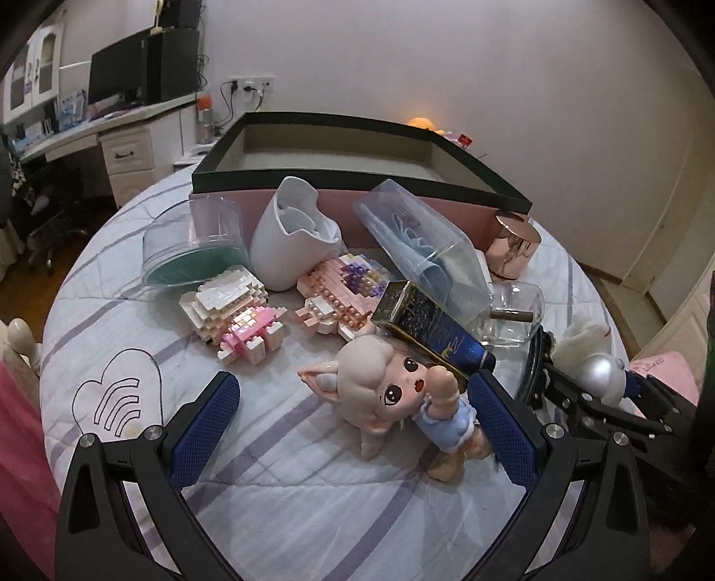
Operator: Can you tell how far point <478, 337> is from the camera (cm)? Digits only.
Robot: 15.7
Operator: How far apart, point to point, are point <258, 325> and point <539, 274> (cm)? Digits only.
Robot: 25.8
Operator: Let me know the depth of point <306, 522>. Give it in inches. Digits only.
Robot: 3.0
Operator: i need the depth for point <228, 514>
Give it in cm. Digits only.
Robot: 7.3
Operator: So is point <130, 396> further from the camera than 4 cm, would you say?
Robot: yep
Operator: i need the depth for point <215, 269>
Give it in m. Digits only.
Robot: 0.139
